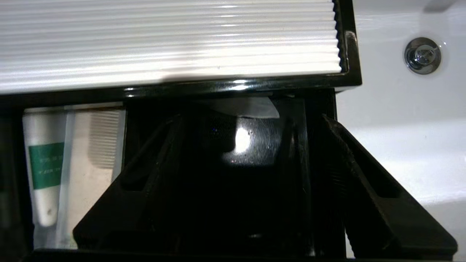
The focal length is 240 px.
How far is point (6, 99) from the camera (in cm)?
11.1
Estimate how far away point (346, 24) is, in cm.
12.5
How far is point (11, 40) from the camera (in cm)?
11.4
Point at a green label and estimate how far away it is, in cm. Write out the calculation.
Location: (46, 154)
Edge pixels: (46, 144), (51, 186)
Apparent size = √((51 − 46)² + (186 − 144)²) = 42 px
Actual size ≈ 2.7 cm
Distance = focal length × actual size ÷ apparent size = 240 × 2.7 ÷ 42 = 15.4 cm
